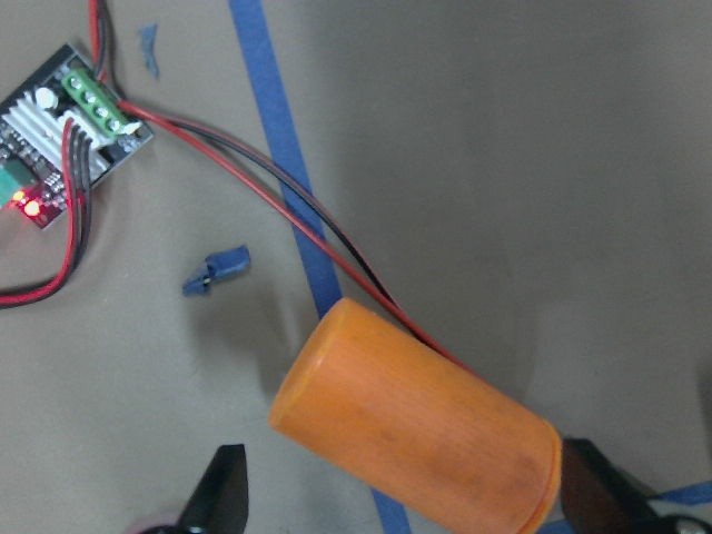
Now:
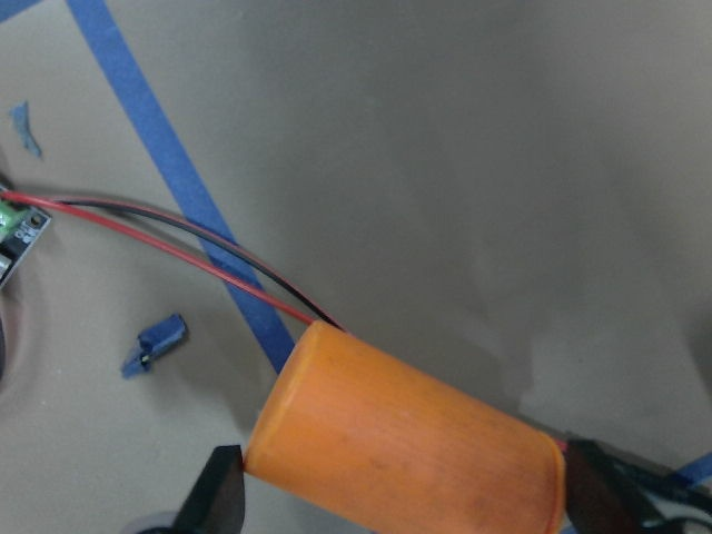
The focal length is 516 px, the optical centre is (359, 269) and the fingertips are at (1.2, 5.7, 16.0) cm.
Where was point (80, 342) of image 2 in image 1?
[152, 252]
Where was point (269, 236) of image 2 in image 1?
[343, 196]
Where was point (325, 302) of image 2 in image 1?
[379, 266]
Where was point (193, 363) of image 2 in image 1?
[247, 297]
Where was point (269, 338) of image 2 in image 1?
[321, 288]
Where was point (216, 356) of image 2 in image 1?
[270, 293]
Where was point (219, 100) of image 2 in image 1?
[329, 62]
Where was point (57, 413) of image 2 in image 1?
[115, 312]
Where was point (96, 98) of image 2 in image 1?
[219, 35]
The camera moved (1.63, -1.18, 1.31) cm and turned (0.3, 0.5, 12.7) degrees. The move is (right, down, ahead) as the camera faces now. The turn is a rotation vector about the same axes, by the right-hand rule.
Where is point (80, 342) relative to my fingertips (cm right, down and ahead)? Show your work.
Match in image 1: (152, 252)
Lens distortion: small
Corrected for the turn = (152, 252) rotated by (-0.3, -0.5, -12.7) degrees = (148, 301)
Parallax in x = 148 - 80 = 68 px
Pixels from centre = 148 - 359 = -211 px
Depth = (focal length × move right - pixels from centre × move ahead) / parallax = (516 × 1.63 - (-211) × 1.31) / 68 = (841.08 - (-276.41)) / 68 = 1117.49 / 68 = 16.4 cm
Right of the camera = (x - centre x) × depth / focal length = (80 - 359) × 16.4 / 516 = -8.9 cm
Down from the camera = (y - centre y) × depth / focal length = (342 - 269) × 16.4 / 516 = 2.3 cm
Offset = (right, down, depth) - fingertips = (-8.9, 2.3, 16.4) - (1.2, 5.7, 16.0) = (-10.1, -3.4, 0.4) cm
If I closed now, would that point be between the fingertips? no
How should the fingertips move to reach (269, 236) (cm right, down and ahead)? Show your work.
Match in image 1: (343, 196)
Lens distortion: small
Corrected for the turn = (343, 196) rotated by (-0.3, -0.5, -12.7) degrees = (323, 204)
Parallax in x = 323 - 269 = 54 px
Pixels from centre = 323 - 359 = -36 px
Depth = (focal length × move right - pixels from centre × move ahead) / parallax = (516 × 1.63 - (-36) × 1.31) / 54 = (841.08 - (-47.16)) / 54 = 888.24 / 54 = 16.4 cm
Right of the camera = (x - centre x) × depth / focal length = (269 - 359) × 16.4 / 516 = -2.9 cm
Down from the camera = (y - centre y) × depth / focal length = (236 - 269) × 16.4 / 516 = -1.0 cm
Offset = (right, down, depth) - fingertips = (-2.9, -1.0, 16.4) - (1.2, 5.7, 16.0) = (-4.1, -6.7, 0.4) cm
If I closed now, would that point be between the fingertips? no
